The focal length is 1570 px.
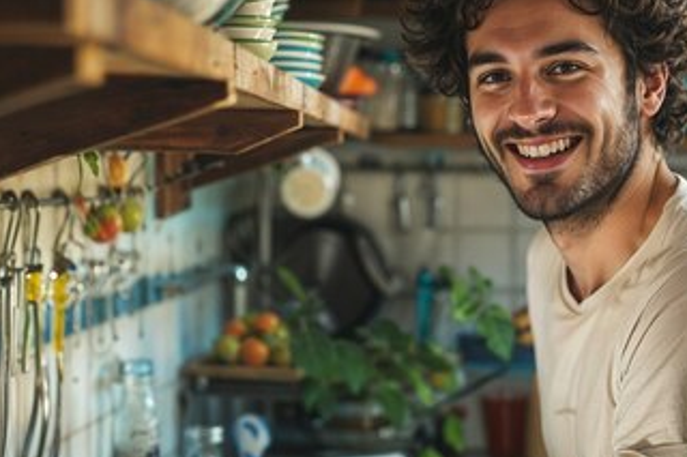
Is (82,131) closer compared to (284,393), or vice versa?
(82,131)

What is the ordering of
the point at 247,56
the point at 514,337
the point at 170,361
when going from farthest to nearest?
the point at 514,337, the point at 170,361, the point at 247,56

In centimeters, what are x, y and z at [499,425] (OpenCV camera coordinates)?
(38, 49, 383)

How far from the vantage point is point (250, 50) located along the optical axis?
1.60 metres

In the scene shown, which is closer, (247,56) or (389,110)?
(247,56)

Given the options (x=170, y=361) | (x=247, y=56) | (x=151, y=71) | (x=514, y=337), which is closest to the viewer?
(x=151, y=71)

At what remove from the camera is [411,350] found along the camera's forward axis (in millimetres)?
3447

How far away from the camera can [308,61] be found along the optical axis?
215cm

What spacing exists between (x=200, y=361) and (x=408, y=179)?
1128 millimetres

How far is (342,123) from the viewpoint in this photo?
2.47 metres

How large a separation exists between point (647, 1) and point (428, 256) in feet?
7.58

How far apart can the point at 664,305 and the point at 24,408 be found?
2.76 feet

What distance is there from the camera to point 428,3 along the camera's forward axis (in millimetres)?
2172

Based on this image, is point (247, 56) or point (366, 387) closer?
point (247, 56)

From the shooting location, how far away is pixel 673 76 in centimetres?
210

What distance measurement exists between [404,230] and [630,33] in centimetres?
226

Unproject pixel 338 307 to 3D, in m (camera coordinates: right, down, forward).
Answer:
(-0.01, 0.20, 3.99)

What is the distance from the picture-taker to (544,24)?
1.87 m

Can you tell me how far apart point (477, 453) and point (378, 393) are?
702 millimetres

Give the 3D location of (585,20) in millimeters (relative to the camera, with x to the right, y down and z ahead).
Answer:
(290, -251, 1885)

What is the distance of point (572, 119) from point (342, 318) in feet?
7.16

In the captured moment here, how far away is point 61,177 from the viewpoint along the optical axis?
218 cm

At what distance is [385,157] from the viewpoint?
4161 millimetres
